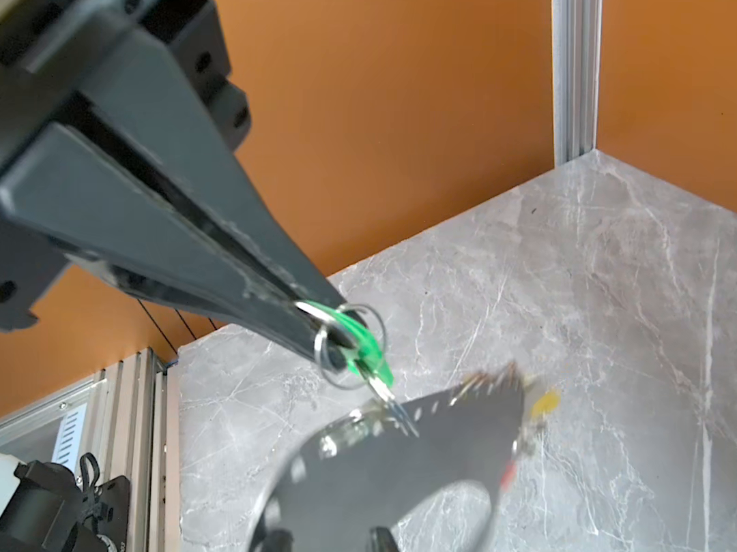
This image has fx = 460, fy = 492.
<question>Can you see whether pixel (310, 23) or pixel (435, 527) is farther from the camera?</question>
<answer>pixel (310, 23)</answer>
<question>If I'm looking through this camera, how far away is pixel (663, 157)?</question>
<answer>639 millimeters</answer>
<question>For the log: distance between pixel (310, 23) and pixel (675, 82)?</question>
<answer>435 millimeters</answer>
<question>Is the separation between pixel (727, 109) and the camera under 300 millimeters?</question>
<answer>no</answer>
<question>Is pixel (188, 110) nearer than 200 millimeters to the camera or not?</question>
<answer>yes</answer>
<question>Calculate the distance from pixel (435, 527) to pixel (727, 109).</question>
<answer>514 millimeters</answer>
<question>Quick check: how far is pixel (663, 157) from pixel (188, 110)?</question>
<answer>693 millimeters</answer>
